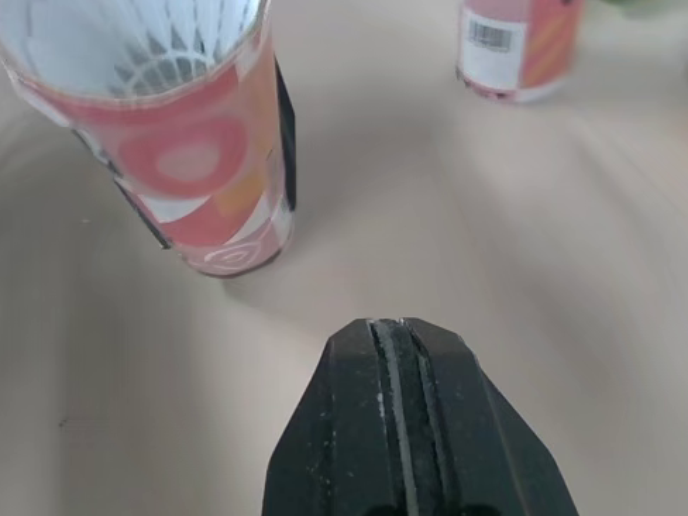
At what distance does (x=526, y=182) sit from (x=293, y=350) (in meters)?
0.149

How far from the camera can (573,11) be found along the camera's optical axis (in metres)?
0.294

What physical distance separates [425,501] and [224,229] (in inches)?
6.84

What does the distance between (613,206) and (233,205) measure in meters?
0.186

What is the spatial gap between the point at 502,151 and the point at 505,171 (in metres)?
0.015

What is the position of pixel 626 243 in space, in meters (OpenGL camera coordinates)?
(0.132, 0.007, -0.258)

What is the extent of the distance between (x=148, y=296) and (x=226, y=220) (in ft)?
0.289

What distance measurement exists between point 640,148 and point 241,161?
8.64 inches

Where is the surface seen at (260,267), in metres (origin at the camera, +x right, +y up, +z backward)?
(-0.042, -0.005, -0.274)

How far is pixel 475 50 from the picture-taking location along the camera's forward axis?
31.8 cm

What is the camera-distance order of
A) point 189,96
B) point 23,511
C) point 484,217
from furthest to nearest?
point 484,217
point 23,511
point 189,96

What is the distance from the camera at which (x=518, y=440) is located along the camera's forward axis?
0.064 m

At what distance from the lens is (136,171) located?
0.175 meters

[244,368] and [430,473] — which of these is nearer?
[430,473]

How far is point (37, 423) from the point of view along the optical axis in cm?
23.9

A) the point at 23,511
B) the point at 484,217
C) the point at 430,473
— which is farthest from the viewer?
the point at 484,217

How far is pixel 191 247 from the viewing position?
0.743 feet

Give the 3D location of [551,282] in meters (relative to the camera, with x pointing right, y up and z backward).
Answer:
(0.094, -0.011, -0.250)

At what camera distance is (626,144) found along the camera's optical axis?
297 millimetres

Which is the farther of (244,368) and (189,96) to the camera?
(244,368)

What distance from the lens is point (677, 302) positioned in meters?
0.235

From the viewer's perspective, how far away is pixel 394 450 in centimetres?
6.1
